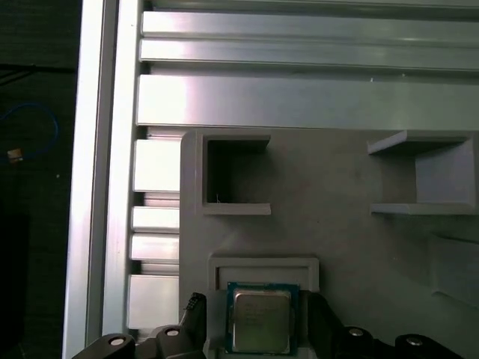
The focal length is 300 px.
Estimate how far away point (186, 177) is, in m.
0.17
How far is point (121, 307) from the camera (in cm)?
17.2
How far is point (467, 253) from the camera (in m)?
0.14
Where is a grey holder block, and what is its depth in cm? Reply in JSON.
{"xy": [429, 167], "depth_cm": 15.7}
